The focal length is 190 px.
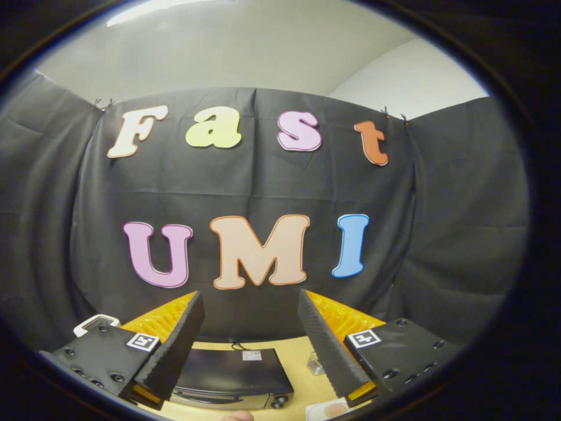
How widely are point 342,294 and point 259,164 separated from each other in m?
0.703

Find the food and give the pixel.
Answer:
(329,409)

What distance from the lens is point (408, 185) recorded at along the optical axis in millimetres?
830

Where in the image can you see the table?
(294, 365)

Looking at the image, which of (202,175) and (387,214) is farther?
(387,214)

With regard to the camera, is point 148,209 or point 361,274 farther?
point 361,274

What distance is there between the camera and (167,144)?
0.638m

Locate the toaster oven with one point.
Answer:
(232, 374)

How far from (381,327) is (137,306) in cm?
88.4

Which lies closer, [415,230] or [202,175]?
[202,175]

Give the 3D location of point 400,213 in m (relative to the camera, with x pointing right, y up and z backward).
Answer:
(0.590, -0.007, -0.804)

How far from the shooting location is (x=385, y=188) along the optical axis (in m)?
0.806

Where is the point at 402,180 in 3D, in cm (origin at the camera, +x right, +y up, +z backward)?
(63.9, 18.2, -83.9)

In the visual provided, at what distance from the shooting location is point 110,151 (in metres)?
0.575

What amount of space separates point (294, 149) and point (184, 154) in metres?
0.434

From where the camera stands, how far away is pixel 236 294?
61.3cm

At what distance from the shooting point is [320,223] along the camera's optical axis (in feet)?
2.307

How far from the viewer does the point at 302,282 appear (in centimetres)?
67.3

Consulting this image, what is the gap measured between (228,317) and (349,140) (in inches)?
39.34

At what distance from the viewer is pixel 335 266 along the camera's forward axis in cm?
71.1
